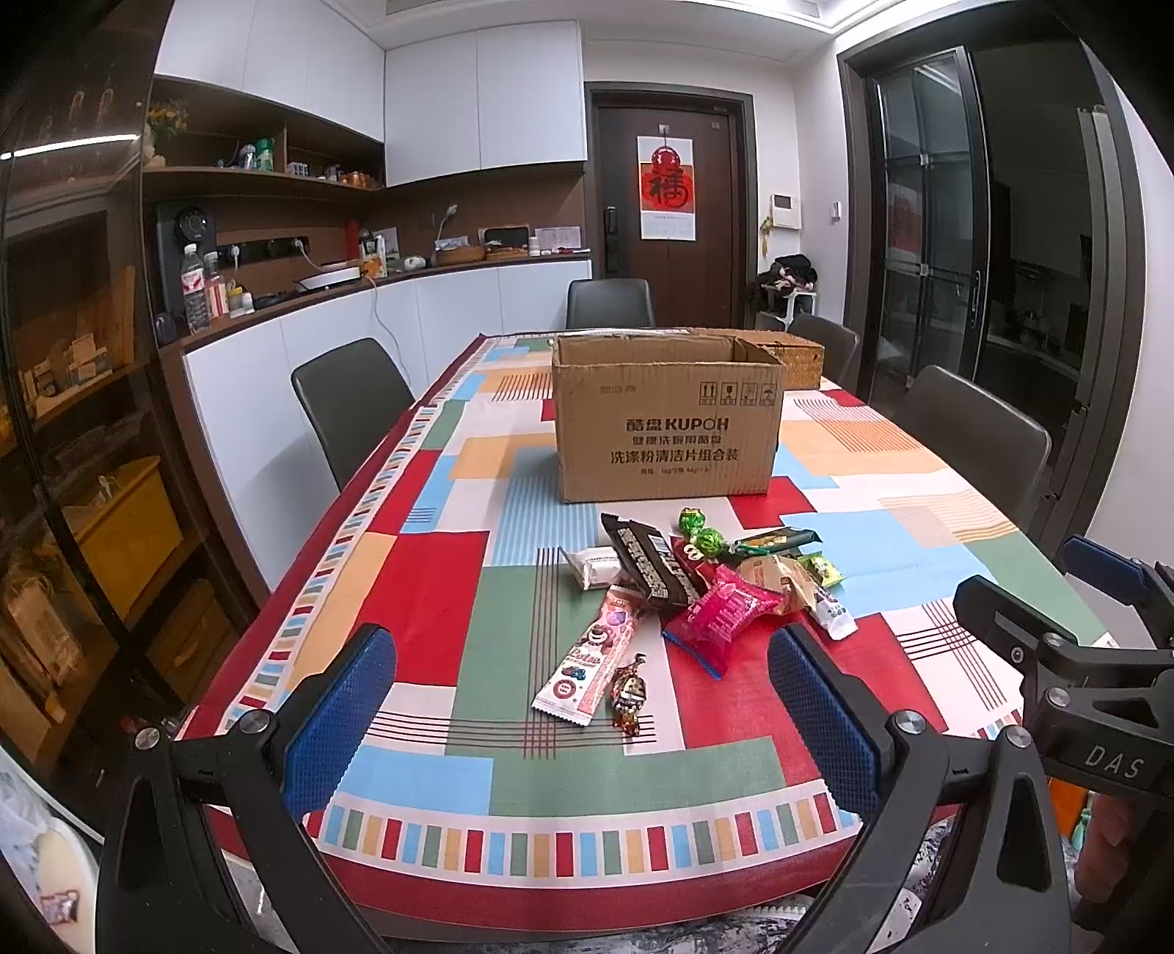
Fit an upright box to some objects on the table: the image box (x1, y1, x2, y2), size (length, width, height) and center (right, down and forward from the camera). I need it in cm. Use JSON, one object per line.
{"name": "gold wrapped candy", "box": [610, 653, 646, 737], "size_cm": [4.8, 2.0, 1.6], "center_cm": [2.6, 13.7, 25.7]}
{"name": "pink snack packet", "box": [663, 564, 787, 679], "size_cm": [6.4, 5.0, 4.0], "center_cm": [9.7, 9.8, 29.7]}

